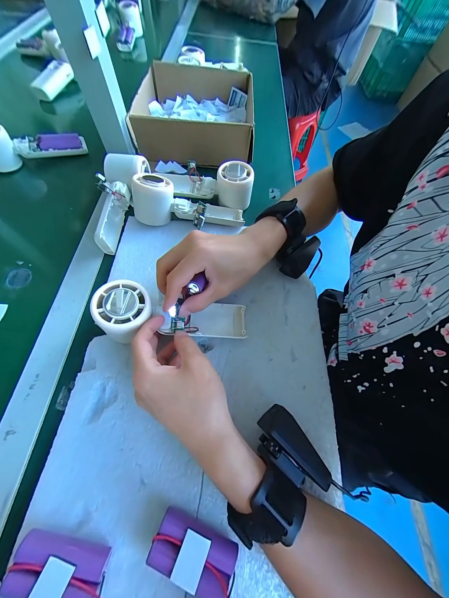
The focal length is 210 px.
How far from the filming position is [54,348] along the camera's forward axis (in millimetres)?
250

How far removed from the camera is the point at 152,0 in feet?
4.816

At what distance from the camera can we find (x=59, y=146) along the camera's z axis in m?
0.387

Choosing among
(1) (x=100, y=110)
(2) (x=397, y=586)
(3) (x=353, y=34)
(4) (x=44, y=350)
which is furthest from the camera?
(3) (x=353, y=34)

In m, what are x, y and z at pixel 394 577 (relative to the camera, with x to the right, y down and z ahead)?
(0.122, 0.202, 0.150)

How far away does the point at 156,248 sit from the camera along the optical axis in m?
0.310

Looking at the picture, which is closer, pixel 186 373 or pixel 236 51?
pixel 186 373

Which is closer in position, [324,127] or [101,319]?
[101,319]

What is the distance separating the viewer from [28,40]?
0.551 m

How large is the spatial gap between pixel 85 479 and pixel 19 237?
2.336 ft

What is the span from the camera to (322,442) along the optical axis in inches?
8.67

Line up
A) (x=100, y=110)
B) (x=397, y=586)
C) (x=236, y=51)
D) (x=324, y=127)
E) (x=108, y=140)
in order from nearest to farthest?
(x=397, y=586), (x=100, y=110), (x=108, y=140), (x=236, y=51), (x=324, y=127)

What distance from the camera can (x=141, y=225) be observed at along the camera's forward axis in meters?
0.321

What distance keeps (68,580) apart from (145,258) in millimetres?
301

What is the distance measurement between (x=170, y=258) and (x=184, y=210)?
127mm

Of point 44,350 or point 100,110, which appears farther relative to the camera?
point 100,110

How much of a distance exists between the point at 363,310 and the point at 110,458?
31.0cm

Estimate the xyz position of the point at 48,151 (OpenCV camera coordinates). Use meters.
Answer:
(-0.313, -0.261, 0.381)

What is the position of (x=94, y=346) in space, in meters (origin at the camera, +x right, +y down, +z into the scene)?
(-0.150, 0.056, 0.245)

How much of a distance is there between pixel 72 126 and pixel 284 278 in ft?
2.089

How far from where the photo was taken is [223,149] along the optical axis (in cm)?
37.8

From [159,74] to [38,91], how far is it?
0.907ft

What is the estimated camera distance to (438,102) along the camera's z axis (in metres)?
0.186
